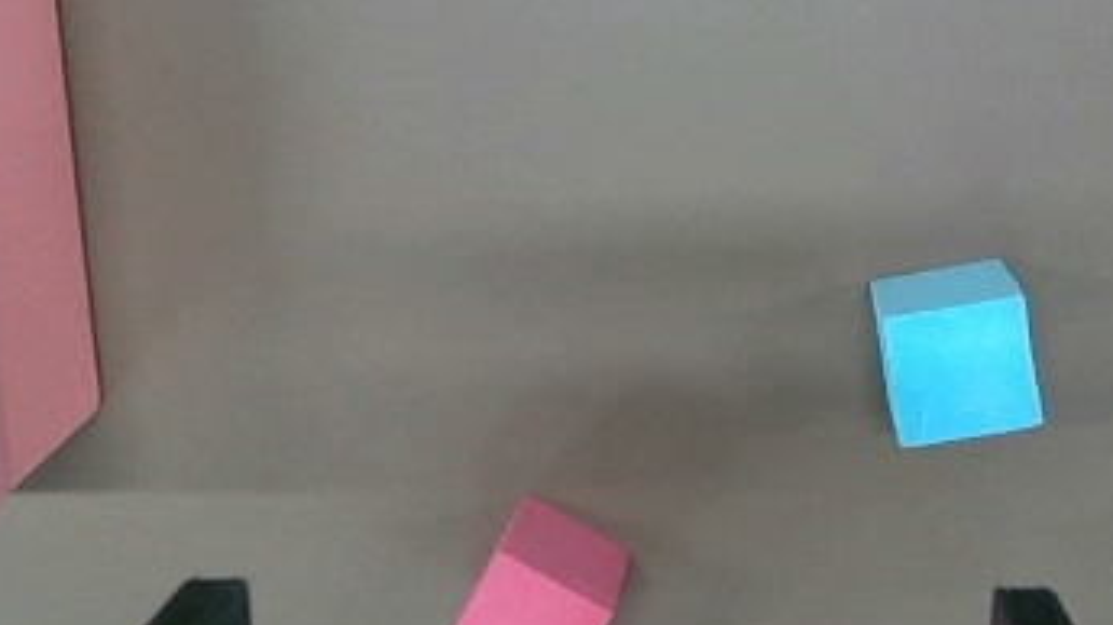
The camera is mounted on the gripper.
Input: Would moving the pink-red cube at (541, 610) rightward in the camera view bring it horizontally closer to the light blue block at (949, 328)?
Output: yes
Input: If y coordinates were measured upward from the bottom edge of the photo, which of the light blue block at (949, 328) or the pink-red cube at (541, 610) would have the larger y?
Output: the light blue block
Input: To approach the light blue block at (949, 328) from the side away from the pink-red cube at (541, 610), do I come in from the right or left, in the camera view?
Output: right
